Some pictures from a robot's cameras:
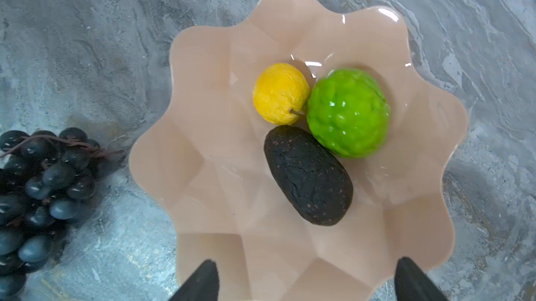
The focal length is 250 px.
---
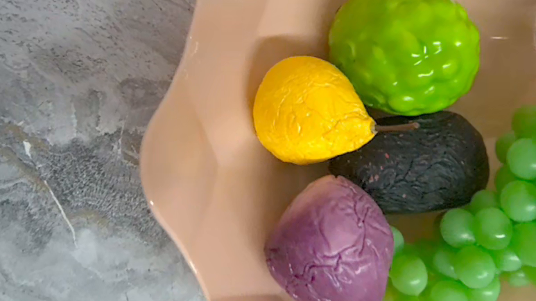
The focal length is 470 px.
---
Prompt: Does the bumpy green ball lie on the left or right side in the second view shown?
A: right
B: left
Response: A

